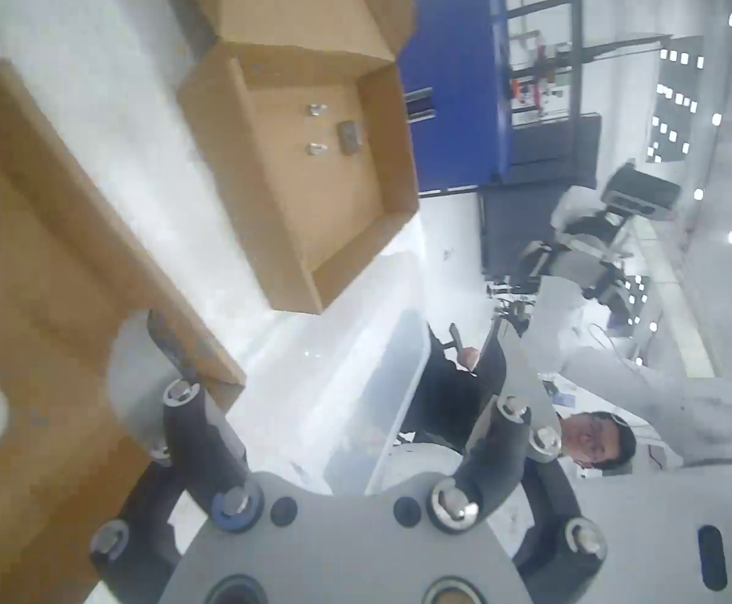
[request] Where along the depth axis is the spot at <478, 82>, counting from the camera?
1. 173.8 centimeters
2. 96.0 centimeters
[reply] 2
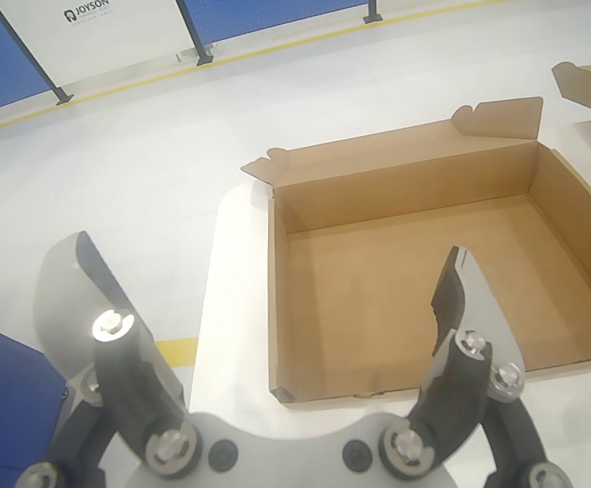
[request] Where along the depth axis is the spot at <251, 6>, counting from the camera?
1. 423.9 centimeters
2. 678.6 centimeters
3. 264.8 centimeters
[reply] 3
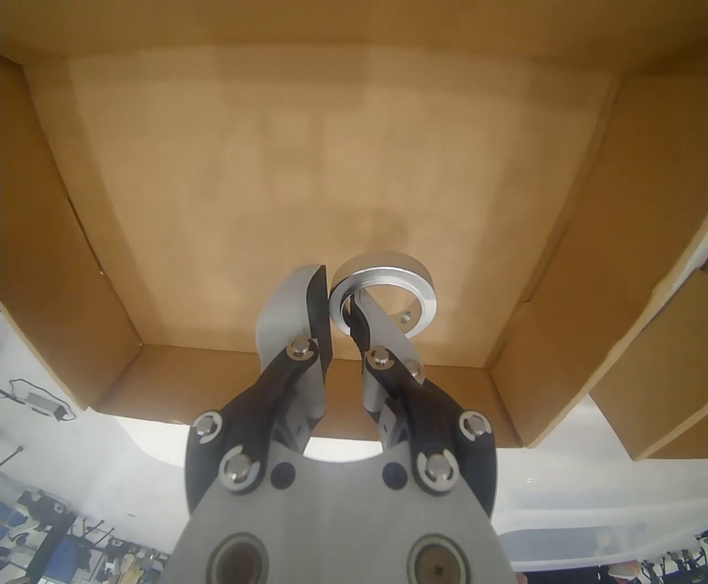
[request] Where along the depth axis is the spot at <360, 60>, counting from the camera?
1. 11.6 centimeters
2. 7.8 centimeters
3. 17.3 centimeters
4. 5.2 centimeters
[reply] 1
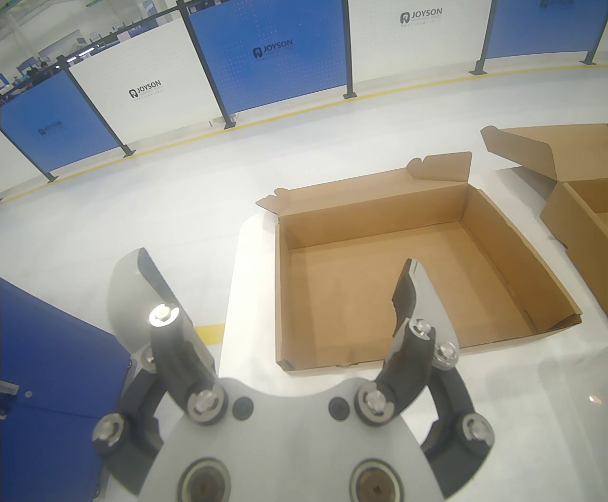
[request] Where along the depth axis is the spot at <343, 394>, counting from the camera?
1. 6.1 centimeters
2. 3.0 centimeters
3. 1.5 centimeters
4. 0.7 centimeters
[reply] 1
